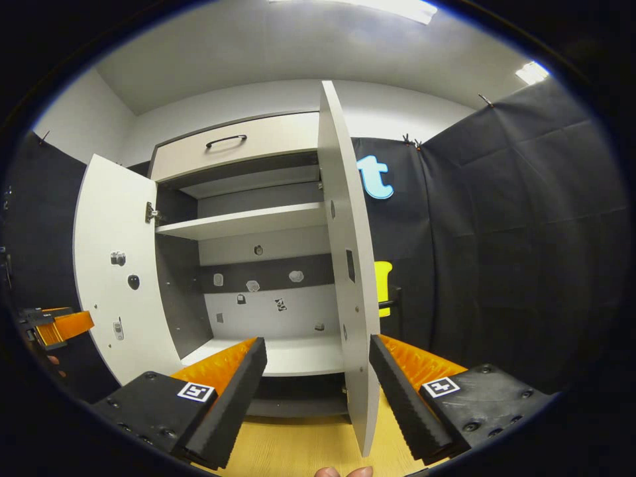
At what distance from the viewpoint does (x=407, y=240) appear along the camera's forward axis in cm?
96.7

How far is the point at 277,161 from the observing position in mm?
500

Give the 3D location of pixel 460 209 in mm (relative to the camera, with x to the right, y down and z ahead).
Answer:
(673, -162, 836)

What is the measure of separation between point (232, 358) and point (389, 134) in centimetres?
132.5

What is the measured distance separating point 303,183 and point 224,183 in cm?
27.1

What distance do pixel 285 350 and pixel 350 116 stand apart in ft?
4.404

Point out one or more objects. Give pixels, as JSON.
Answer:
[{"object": "light wooden floor", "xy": [299, 450]}]

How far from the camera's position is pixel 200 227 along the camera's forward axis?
477 mm

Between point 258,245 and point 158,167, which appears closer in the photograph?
point 158,167

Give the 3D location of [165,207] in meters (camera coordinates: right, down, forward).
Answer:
(-0.414, -0.098, 0.467)

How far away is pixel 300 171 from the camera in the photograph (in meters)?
0.598

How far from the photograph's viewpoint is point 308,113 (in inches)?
19.46

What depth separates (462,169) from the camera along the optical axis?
0.798 metres

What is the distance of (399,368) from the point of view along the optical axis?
0.087 m

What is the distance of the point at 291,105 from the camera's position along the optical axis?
44.86 inches

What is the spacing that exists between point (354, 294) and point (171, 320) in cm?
51.8

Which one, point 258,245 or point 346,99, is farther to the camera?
point 346,99

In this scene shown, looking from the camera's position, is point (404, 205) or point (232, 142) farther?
point (404, 205)
